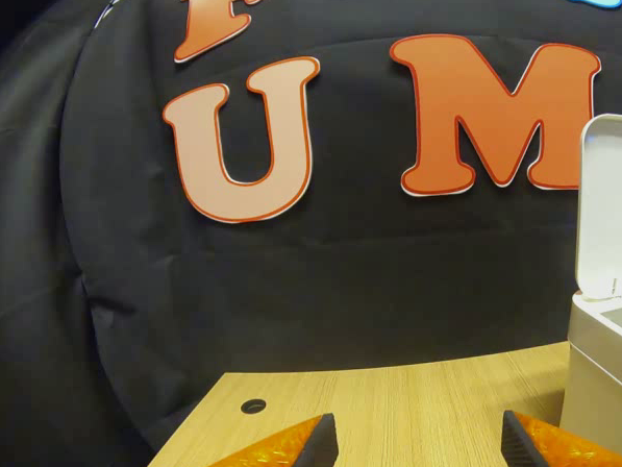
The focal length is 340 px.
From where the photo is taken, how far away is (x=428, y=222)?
1.760ft

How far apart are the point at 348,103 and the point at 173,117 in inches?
13.88

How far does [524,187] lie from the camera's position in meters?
0.480

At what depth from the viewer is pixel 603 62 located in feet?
1.198

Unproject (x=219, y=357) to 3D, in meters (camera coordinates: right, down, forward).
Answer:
(-0.231, 0.310, 0.718)

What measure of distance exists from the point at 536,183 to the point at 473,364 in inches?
16.56

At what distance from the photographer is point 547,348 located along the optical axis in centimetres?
52.5

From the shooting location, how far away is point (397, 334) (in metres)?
0.603

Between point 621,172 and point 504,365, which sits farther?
point 504,365

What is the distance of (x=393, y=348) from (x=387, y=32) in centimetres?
67.6

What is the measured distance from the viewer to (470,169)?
0.496m

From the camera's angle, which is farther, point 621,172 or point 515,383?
point 515,383

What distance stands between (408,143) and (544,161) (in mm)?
236

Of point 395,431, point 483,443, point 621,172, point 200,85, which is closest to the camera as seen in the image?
point 621,172

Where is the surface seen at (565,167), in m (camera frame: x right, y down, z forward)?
(0.420, -0.150, 0.445)

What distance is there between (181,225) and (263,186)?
0.671ft

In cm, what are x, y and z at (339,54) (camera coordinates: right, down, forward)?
(2.1, -35.1, 50.5)

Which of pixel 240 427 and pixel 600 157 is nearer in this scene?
pixel 600 157

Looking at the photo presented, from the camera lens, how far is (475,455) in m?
0.333

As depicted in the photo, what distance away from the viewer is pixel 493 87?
1.468 ft

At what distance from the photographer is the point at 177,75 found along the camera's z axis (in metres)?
0.584

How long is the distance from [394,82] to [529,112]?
234mm

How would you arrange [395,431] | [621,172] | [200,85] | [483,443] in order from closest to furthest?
[621,172], [483,443], [395,431], [200,85]
